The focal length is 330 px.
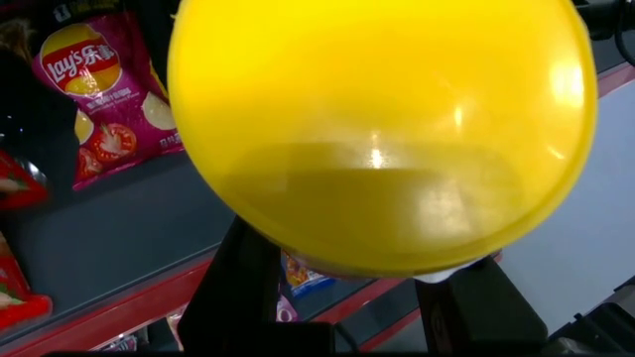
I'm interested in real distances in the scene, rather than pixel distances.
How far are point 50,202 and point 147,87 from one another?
176mm

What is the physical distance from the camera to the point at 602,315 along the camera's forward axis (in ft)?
1.401

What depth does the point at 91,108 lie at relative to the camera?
0.353 m

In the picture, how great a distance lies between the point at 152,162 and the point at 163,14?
20.1 cm

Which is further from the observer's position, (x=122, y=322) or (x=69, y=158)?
(x=69, y=158)

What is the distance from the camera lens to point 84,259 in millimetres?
326

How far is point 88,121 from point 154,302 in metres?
0.220

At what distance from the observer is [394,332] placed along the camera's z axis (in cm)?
107.0

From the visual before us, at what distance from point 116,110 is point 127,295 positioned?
0.661 feet

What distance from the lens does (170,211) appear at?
36.2cm

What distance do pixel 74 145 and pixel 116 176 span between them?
3.54 inches

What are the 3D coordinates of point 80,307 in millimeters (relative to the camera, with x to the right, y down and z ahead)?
(-218, 117, 295)

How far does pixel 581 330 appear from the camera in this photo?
427mm

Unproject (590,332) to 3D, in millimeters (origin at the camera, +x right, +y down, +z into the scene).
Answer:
(359, 200, 422)

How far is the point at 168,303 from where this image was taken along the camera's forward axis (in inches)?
12.61

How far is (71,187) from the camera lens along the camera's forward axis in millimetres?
389

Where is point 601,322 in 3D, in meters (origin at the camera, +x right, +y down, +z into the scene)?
(0.374, 0.188, 0.423)

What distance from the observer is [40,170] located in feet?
1.324
